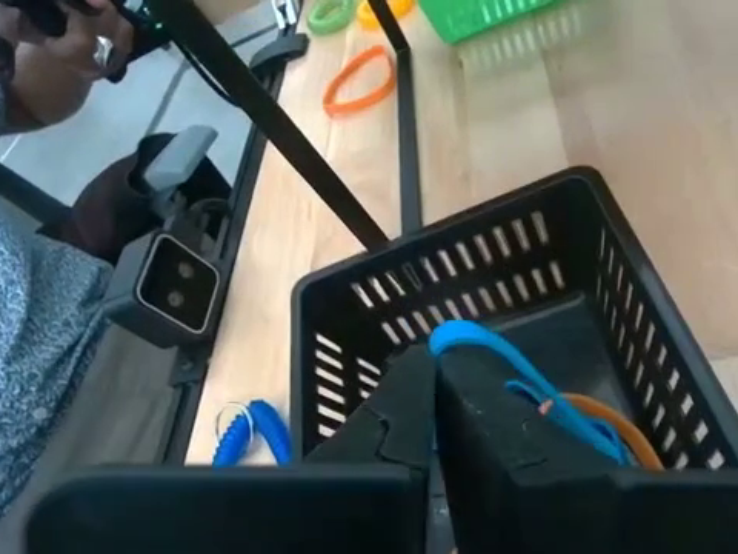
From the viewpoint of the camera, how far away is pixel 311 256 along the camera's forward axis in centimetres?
28.1

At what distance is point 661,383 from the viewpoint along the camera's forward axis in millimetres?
135

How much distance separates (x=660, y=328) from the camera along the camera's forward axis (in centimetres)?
12.4

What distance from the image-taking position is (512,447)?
0.064 meters

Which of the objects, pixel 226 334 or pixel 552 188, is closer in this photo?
pixel 552 188

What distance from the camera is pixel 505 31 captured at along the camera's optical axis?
12.39 inches

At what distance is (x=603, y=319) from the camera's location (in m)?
0.177

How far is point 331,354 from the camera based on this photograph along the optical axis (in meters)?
0.190

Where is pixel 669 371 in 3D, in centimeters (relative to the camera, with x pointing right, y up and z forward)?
(7.9, -2.5, 12.6)

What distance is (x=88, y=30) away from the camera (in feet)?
1.585

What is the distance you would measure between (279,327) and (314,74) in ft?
0.773

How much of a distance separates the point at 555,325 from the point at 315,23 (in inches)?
14.60

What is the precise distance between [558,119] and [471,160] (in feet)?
0.159

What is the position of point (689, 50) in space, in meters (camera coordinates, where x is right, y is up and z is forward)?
(0.156, 0.111, 0.234)

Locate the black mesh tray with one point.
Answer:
(521, 293)

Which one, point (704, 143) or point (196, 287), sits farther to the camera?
point (196, 287)

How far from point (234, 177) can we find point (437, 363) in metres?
0.320

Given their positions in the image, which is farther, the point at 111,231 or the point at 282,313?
the point at 111,231
